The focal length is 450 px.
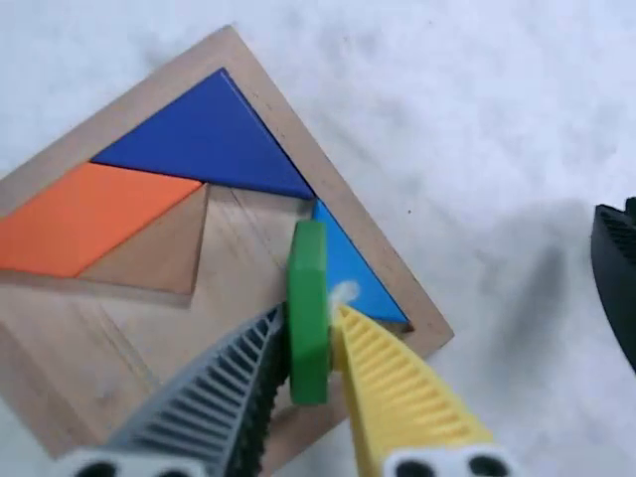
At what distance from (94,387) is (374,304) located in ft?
0.30

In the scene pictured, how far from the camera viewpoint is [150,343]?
14.4 centimetres

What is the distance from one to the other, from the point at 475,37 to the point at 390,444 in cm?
13.9

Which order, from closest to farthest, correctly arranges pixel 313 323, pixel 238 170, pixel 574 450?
1. pixel 313 323
2. pixel 238 170
3. pixel 574 450

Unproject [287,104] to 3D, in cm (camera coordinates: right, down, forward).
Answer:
(-0.9, -4.1, 13.7)

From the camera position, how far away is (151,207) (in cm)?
13.3

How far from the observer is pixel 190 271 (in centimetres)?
13.4

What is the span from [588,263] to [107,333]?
0.541ft

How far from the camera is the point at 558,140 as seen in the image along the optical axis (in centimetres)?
15.9

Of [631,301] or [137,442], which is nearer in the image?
[137,442]

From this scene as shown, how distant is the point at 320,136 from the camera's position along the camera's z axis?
0.15m

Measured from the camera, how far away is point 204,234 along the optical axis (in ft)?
0.47

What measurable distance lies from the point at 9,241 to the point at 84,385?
0.05m

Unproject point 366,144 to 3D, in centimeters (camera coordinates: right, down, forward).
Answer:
(1.6, -3.2, 15.3)

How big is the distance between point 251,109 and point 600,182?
125 millimetres

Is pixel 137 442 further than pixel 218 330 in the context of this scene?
No

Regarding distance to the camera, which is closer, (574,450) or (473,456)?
(473,456)

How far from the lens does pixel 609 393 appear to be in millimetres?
160

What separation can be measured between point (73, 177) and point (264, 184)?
0.06 metres

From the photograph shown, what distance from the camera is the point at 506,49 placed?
15.9cm

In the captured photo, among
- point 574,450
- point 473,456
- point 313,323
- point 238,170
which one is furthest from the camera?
point 574,450

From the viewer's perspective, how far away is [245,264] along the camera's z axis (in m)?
0.14

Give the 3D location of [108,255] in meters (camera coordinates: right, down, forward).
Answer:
(-0.062, 0.005, 0.133)
